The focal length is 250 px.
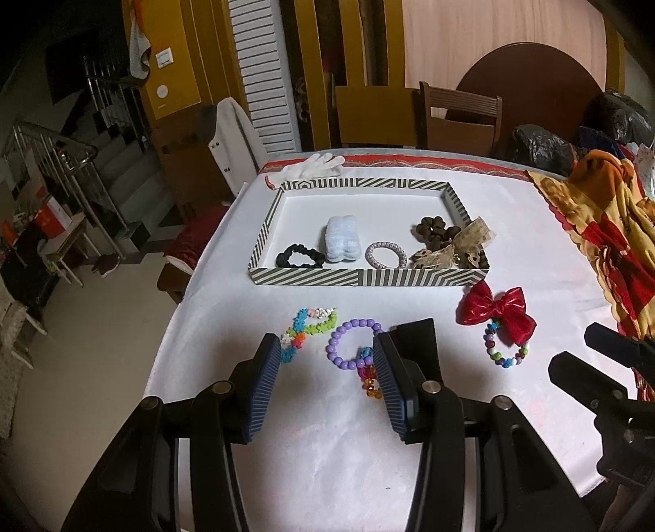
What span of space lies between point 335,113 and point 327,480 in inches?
48.06

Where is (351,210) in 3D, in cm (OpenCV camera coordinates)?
(4.2, -11.5, 44.2)

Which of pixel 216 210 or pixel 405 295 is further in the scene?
pixel 216 210

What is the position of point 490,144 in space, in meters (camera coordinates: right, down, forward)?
(0.717, -0.580, 0.834)

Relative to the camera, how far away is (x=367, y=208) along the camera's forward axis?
0.44 m

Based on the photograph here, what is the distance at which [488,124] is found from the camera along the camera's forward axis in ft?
2.63

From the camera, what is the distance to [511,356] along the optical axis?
0.24 meters

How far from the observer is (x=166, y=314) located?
1.26 meters

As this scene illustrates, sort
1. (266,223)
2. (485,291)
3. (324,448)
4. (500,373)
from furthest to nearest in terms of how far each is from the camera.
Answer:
(266,223)
(485,291)
(500,373)
(324,448)

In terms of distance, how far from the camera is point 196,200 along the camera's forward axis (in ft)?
3.43

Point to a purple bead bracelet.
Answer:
(352, 344)

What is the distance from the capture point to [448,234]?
1.116 feet

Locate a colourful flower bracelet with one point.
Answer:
(307, 327)

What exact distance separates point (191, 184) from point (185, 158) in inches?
5.22

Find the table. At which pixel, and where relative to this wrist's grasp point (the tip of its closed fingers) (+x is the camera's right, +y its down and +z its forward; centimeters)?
[328, 450], offset (0.0, 14.2, 7.8)

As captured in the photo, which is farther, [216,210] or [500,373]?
[216,210]

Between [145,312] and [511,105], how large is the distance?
2312 millimetres

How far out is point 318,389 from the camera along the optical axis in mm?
252

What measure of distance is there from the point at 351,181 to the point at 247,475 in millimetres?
486

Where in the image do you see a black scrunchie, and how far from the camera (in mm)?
(298, 257), 380 mm

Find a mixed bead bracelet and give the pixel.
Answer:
(506, 348)

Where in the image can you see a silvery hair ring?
(386, 254)

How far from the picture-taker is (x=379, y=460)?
0.20 meters
